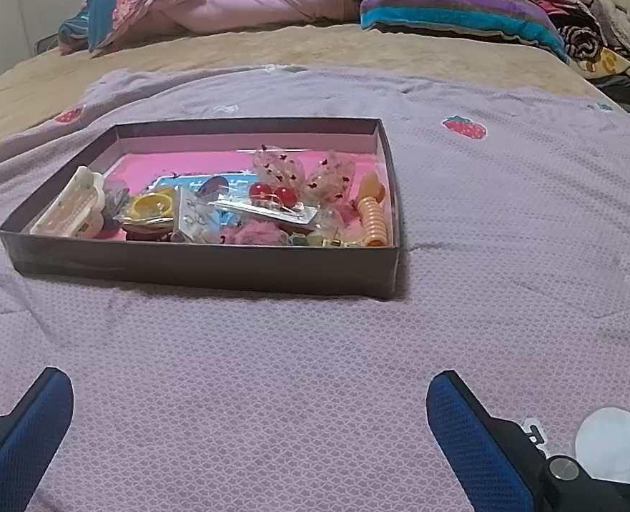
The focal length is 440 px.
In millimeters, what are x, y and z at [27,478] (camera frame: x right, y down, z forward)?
(-61, 50, 72)

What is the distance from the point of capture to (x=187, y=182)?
0.41 meters

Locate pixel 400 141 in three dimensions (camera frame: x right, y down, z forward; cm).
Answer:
(9.7, -12.5, 47.0)

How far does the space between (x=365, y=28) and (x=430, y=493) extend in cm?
124.4

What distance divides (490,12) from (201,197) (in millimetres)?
1142

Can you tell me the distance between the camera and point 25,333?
24.7 cm

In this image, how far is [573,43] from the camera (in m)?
1.27

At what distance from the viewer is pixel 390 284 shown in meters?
0.28

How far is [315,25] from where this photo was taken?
4.257 ft

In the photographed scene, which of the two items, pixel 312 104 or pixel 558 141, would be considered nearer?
pixel 558 141

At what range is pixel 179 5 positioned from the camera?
1.18 m

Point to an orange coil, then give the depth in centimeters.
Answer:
[373, 220], 31.5 centimeters

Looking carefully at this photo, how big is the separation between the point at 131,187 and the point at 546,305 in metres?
0.38

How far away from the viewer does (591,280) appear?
0.28 metres

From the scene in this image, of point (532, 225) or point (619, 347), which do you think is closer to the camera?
point (619, 347)

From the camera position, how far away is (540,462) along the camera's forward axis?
2.90 inches

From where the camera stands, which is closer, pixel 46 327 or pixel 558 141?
pixel 46 327

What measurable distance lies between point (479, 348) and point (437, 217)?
0.14 meters
